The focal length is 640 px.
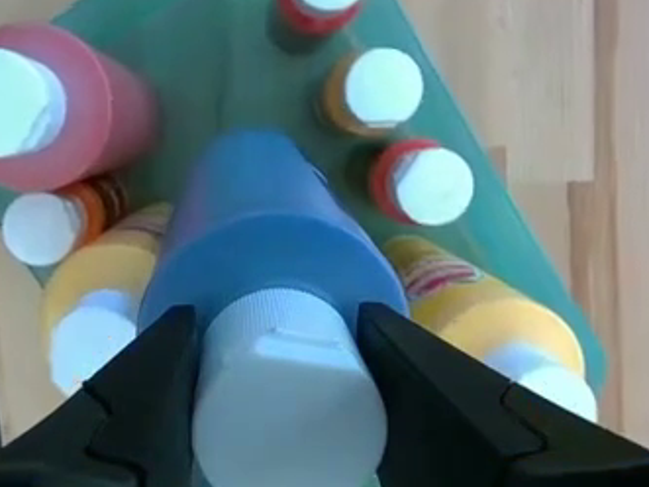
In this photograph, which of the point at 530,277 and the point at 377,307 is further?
the point at 530,277

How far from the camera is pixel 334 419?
0.09 meters

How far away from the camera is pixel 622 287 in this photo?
1.160 ft

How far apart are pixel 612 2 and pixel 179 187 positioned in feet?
0.76

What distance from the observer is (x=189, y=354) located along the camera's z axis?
8.6 cm

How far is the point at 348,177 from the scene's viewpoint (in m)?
0.32

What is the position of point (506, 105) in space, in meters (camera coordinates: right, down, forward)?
(0.089, -0.069, 0.331)

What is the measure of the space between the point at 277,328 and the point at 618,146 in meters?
0.30

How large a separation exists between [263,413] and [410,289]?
15.8cm

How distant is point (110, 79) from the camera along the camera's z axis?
18.3 centimetres

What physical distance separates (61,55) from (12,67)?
26 mm

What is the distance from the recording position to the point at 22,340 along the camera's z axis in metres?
0.32

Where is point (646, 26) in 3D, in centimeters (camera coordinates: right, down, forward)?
(15.5, -10.6, 33.3)

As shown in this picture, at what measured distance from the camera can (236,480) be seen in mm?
90

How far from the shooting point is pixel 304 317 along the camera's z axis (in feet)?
0.32

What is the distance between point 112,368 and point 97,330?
90 millimetres

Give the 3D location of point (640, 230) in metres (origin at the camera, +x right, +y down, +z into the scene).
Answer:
(0.158, -0.007, 0.350)

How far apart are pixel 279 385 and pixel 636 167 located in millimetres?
308

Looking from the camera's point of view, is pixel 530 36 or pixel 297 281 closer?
pixel 297 281

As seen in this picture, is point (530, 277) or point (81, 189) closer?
point (81, 189)

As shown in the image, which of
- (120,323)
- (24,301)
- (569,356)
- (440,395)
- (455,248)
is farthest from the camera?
(24,301)

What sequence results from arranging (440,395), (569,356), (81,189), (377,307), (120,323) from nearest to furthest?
(440,395) < (377,307) < (120,323) < (569,356) < (81,189)

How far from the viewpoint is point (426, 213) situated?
23.2 cm
